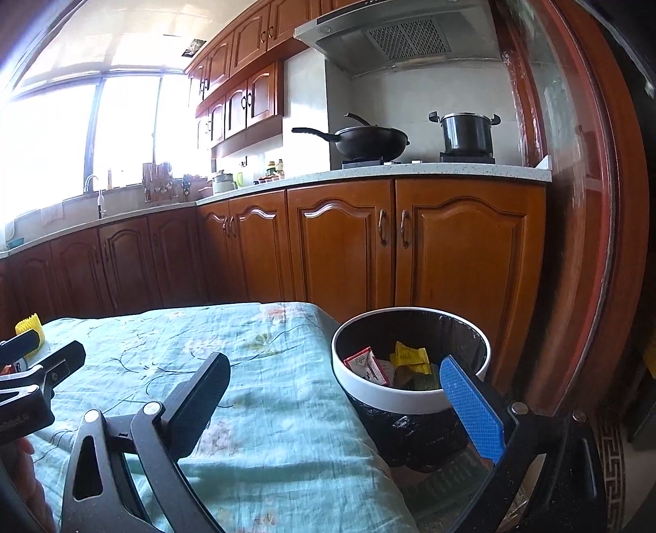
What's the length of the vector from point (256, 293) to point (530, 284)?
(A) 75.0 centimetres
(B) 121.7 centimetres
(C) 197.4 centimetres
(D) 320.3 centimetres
B
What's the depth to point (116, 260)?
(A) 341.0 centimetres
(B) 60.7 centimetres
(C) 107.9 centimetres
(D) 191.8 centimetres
C
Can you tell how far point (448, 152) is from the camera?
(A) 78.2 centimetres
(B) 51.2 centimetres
A
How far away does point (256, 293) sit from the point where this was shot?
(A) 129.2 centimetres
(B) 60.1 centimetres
A
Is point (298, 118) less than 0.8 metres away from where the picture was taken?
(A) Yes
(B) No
B
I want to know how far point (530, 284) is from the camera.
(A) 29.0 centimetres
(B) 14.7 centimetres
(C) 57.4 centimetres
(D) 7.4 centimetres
C
